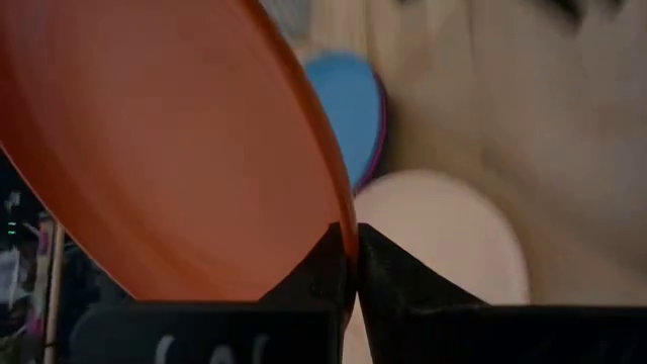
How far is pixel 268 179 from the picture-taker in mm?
127

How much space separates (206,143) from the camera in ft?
0.450

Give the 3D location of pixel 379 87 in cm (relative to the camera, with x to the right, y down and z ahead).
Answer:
(6.0, -10.9, 36.5)

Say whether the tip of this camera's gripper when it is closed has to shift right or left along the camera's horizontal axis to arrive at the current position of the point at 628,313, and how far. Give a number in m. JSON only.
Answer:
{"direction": "right", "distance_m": 0.022}

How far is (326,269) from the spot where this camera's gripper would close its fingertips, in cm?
3.8

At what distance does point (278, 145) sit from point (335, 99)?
12.36 inches

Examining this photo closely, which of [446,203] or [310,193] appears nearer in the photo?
[310,193]

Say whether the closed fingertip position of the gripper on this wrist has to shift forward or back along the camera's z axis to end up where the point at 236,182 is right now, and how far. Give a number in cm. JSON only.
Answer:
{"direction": "forward", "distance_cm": 2.9}

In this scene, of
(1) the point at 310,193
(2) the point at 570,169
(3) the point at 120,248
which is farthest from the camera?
(2) the point at 570,169

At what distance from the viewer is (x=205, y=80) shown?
118 millimetres

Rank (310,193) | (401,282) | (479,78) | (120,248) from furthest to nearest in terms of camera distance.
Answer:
(479,78), (120,248), (310,193), (401,282)

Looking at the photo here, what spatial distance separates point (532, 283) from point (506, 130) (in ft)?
0.508

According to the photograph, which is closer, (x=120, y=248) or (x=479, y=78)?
(x=120, y=248)

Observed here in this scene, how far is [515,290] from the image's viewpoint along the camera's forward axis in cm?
27.5

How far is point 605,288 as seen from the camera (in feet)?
0.781

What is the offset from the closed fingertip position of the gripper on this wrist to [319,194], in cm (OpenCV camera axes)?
(-1.2, -1.6, 0.4)

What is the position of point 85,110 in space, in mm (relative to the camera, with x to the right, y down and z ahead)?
(-119, -37, 161)

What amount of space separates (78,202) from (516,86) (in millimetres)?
387

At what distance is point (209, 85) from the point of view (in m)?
0.119

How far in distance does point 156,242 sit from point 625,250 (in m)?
0.352

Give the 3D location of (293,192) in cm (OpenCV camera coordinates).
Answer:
(-1.2, 0.3, 12.2)

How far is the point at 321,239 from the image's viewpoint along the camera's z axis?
9.1 centimetres

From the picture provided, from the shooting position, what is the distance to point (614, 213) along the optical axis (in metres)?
0.273

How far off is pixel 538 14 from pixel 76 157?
16.31 inches

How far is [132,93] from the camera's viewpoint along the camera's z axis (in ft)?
0.467

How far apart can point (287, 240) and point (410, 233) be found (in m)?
0.238

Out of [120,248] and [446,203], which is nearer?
[120,248]
